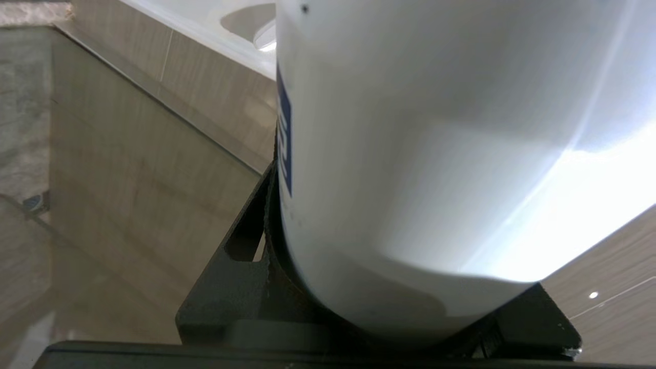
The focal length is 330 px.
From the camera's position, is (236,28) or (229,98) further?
(229,98)

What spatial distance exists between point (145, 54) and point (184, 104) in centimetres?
10.8

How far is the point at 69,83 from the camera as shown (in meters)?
0.605

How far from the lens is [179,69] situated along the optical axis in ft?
1.856

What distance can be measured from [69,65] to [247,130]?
1.197 feet

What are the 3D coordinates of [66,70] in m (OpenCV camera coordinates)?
(-0.486, -0.211, 0.604)

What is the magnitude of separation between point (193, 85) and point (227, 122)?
0.281 feet

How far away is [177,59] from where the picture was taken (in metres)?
0.559

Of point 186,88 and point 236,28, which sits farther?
point 186,88

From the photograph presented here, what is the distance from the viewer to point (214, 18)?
24.2 cm

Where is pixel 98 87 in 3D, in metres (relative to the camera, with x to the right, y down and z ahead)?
(-0.425, -0.178, 0.601)

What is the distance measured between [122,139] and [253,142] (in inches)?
10.17

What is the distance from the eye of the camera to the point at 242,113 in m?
0.555

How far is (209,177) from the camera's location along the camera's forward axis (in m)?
0.600

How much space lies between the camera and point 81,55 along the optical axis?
596mm

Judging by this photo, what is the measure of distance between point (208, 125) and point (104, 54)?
0.238 metres

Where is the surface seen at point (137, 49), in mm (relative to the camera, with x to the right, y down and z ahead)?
(-339, -237, 577)

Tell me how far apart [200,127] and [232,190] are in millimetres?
127

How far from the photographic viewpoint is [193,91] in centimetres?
57.3

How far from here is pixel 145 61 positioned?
580 millimetres
